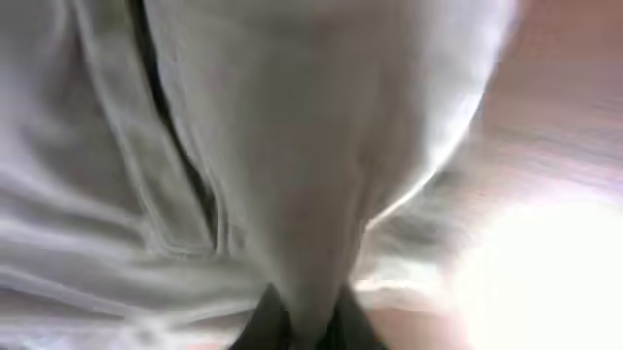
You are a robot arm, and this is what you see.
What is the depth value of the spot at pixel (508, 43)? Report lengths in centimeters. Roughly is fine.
About 13 centimeters from the camera.
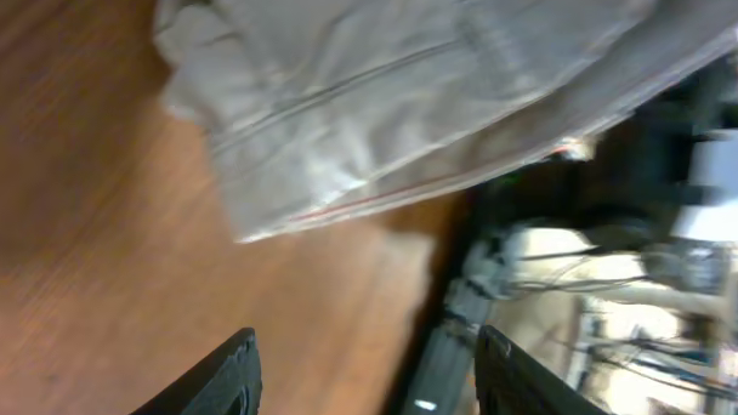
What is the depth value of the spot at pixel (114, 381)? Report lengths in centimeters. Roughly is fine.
About 20 centimeters from the camera.
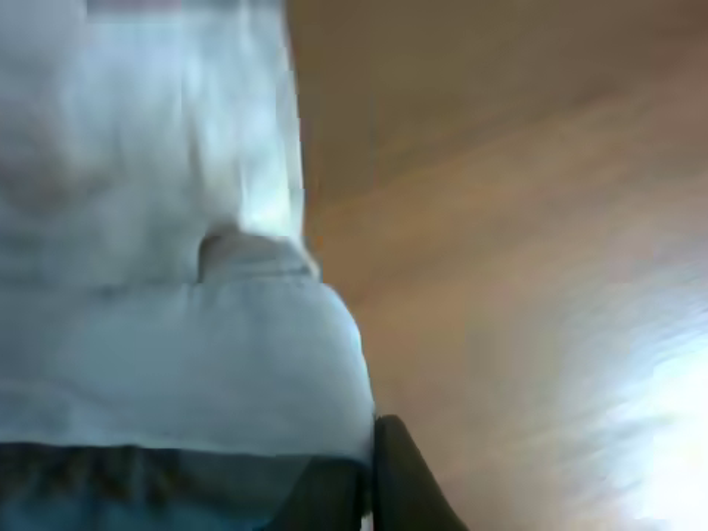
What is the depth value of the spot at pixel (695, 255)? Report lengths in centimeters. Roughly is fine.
About 28 centimeters from the camera.
